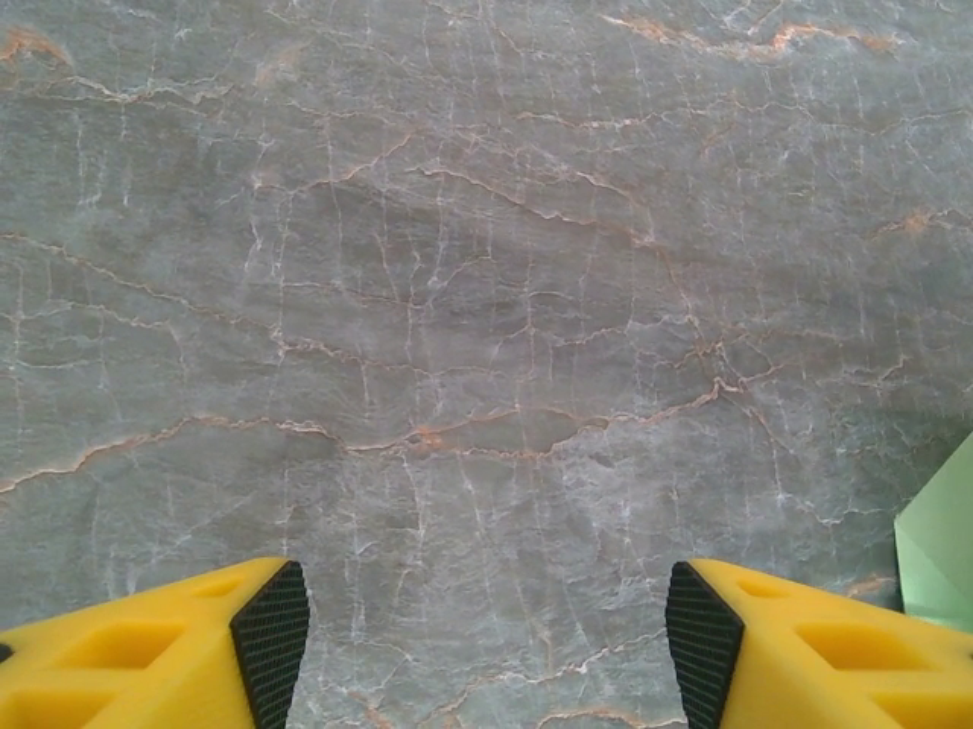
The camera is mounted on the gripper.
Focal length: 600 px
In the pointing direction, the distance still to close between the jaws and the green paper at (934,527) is 133 millimeters.
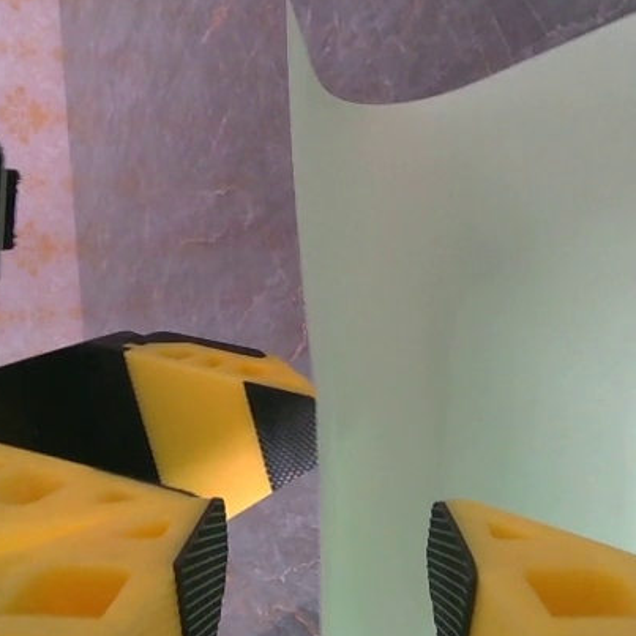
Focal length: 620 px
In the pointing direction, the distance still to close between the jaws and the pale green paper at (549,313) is 64 millimeters.
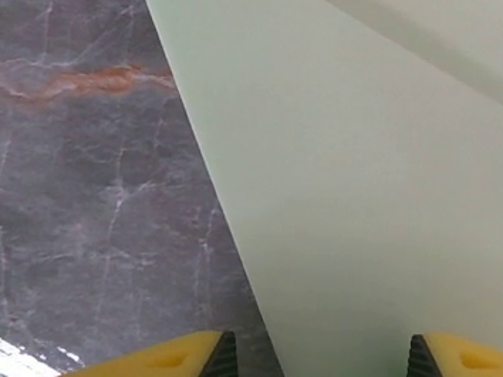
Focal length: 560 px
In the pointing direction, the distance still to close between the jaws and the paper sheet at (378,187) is 29 millimeters.
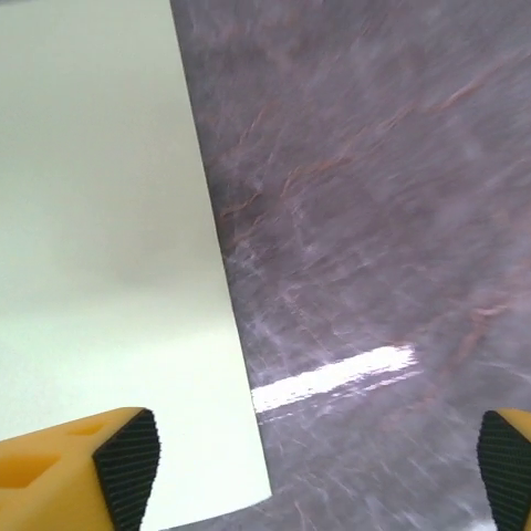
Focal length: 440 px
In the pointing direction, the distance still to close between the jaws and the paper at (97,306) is 66 millimeters.
